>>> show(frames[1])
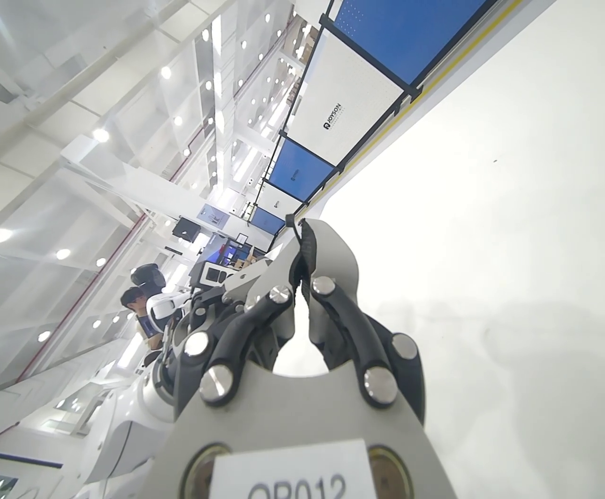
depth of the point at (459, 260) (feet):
0.7
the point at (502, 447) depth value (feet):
0.4
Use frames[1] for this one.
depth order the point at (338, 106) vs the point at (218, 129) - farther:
point at (218, 129)
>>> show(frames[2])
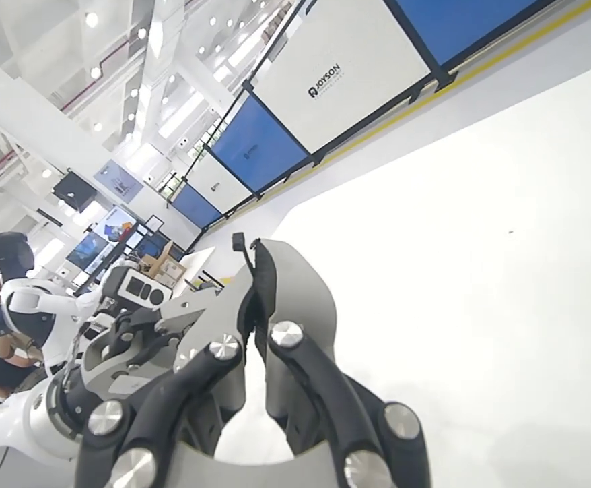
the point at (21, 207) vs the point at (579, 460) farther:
point at (21, 207)
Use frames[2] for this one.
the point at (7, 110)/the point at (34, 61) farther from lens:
point at (34, 61)
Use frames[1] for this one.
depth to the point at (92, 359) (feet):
19.4
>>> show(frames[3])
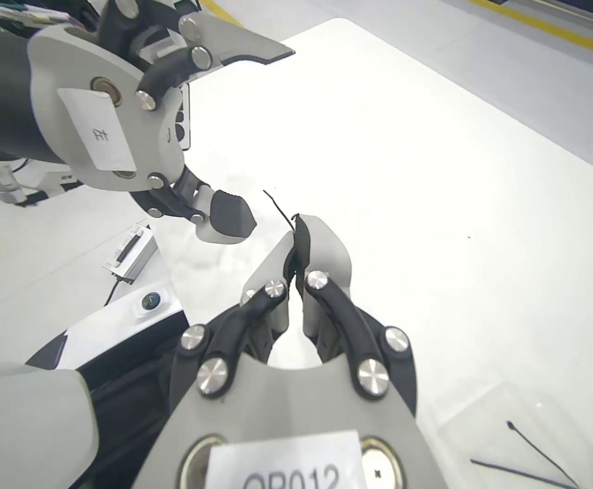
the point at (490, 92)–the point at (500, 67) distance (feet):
0.8
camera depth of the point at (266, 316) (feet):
0.3
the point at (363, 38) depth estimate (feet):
1.5
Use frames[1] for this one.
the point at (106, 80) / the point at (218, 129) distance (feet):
9.4
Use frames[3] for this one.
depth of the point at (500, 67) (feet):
4.3
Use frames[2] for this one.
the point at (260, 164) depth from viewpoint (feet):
12.3
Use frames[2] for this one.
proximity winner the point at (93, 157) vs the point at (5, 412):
point at (5, 412)
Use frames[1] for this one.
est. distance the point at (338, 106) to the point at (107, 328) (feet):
27.6
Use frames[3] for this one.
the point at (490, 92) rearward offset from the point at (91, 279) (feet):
0.6
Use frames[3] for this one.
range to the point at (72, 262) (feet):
3.7
